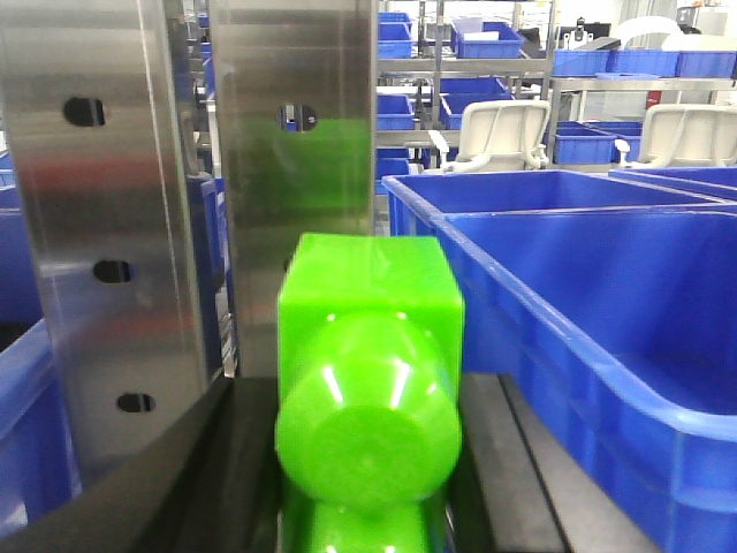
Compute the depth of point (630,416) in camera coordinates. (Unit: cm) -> 23.6
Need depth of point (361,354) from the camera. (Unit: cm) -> 8.9
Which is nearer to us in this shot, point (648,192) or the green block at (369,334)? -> green block at (369,334)
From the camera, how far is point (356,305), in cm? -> 9.7
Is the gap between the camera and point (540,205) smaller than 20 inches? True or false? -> false
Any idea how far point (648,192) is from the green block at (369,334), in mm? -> 736
